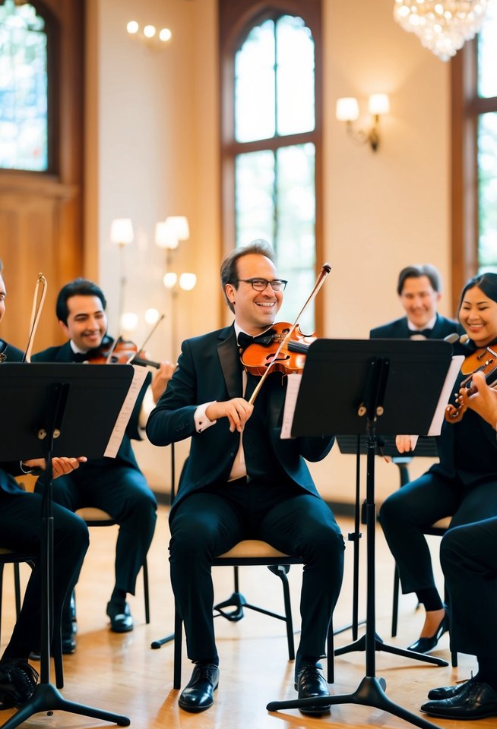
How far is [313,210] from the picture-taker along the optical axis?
742 cm

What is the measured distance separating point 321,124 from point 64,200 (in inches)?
74.4

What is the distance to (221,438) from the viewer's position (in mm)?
3486

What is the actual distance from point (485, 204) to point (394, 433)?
3.83m

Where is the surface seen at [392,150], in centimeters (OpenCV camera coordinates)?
(91, -135, 676)

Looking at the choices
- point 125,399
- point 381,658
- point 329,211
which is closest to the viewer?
point 125,399

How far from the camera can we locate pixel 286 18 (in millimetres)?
7563

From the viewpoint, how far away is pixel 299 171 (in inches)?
296

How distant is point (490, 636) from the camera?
3.06 m

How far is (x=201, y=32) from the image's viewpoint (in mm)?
7979

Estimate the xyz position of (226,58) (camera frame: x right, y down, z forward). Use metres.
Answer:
(-0.16, -2.22, 7.83)

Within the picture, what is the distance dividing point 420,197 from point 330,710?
411 cm

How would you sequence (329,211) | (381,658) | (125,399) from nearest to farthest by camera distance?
(125,399) < (381,658) < (329,211)

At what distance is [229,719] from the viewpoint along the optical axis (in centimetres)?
312

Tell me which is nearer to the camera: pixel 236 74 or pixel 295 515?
pixel 295 515

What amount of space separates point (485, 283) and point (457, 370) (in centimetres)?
85

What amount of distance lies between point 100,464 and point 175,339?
3.82 metres

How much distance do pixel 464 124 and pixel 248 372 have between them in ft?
11.7

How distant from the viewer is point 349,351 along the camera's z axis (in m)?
2.85

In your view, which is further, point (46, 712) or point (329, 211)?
point (329, 211)

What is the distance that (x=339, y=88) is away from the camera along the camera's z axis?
7.04 metres

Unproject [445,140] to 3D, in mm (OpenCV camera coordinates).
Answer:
(1197, -1359, 6524)

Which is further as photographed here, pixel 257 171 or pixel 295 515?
pixel 257 171
